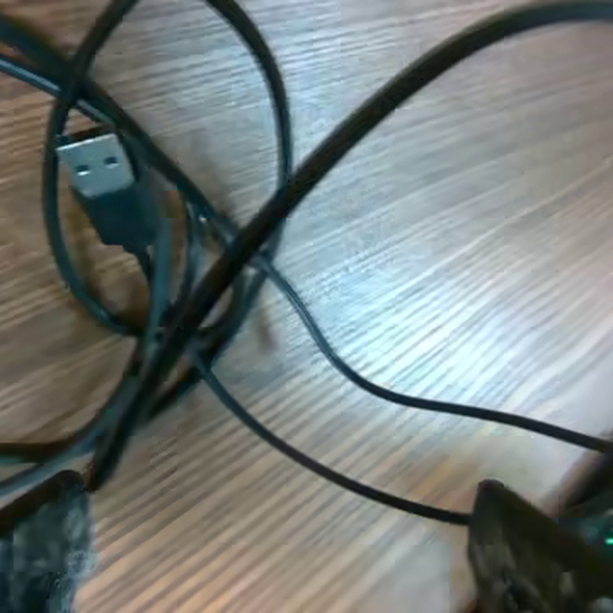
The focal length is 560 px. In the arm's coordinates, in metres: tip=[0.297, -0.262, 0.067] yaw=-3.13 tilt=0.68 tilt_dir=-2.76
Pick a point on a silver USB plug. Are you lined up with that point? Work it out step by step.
Silver USB plug: pixel (103, 179)
Going straight down, the gripper lands at: (114, 373)
Error right in the image: about -0.005 m
Error up in the image: about 0.054 m
Image right, in the arm's axes = (cos(yaw), sin(yaw)) = (cos(-3.13), sin(-3.13)) = (-1.000, -0.012)
Image up, in the arm's axes = (-sin(yaw), cos(yaw)) = (0.012, -1.000)
Move = error right * image right + error up * image up = -0.005 * (-1.000, -0.012) + 0.054 * (0.012, -1.000) = (0.006, -0.054) m
Goal = tip + move = (0.297, -0.262) + (0.006, -0.054) = (0.303, -0.316) m
Distance to move = sqrt(0.006^2 + (-0.054)^2) = 0.054 m
Lined up (within 0.02 m)? 0.054 >= 0.02, so no
